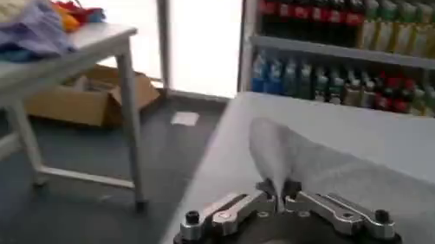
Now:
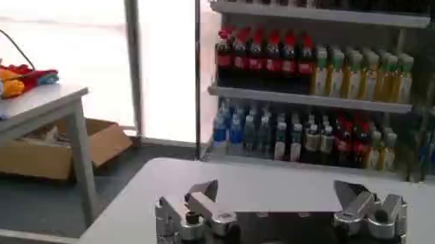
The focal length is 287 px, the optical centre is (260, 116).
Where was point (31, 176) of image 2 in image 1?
[66, 122]
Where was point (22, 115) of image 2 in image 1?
[87, 49]
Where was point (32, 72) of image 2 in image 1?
[79, 9]
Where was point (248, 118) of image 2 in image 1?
[287, 70]
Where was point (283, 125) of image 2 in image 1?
[324, 78]
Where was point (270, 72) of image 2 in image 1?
[316, 21]
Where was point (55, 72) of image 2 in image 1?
[101, 10]
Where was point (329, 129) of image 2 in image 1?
[371, 84]
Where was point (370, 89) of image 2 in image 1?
[419, 44]
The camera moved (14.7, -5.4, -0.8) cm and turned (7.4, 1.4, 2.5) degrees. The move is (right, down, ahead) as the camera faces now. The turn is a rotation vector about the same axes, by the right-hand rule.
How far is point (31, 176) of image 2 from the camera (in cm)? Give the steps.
In image 1: (66, 122)
Lens distortion: small
Corrected for the turn = (66, 122) rotated by (-7.4, -1.4, -2.5) degrees = (54, 169)
Shift in x = 54 - 31 = 23 px
Pixels from centre = 54 - 260 = -206 px
Depth = (focal length × move right - pixels from centre × move ahead) / shift = (287 × 14.7 - (-206) × (-0.8)) / 23 = (4218.9 - 164.8) / 23 = 4054.1 / 23 = 176.3 cm
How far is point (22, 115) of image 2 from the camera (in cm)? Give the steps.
In image 1: (87, 49)
Lens distortion: small
Corrected for the turn = (87, 49) rotated by (-7.4, -1.4, -2.5) degrees = (79, 94)
Shift in x = 79 - 22 = 57 px
Pixels from centre = 79 - 260 = -181 px
Depth = (focal length × move right - pixels from centre × move ahead) / shift = (287 × 14.7 - (-181) × (-0.8)) / 57 = (4218.9 - 144.8) / 57 = 4074.1 / 57 = 71.5 cm
